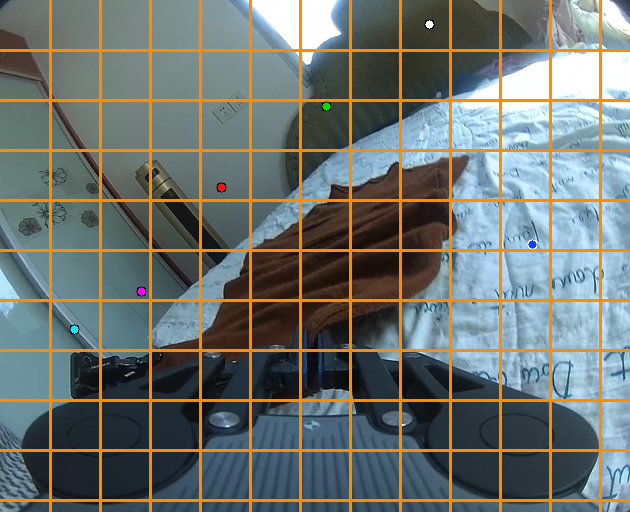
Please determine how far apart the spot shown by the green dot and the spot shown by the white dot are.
approx 87.8 centimeters
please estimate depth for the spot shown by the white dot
117.6 centimeters, roughly.
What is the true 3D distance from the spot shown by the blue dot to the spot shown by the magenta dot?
Roughly 128.0 centimeters.
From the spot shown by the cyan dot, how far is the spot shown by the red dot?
97.3 centimeters or so.
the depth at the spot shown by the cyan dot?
It's roughly 65.2 centimeters from the lens.
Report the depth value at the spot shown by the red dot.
I'd say 139.5 centimeters.
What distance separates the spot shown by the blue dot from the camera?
19.1 centimeters or so.
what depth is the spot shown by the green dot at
129.2 centimeters from the camera.
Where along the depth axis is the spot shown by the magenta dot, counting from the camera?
I'd say 109.5 centimeters.
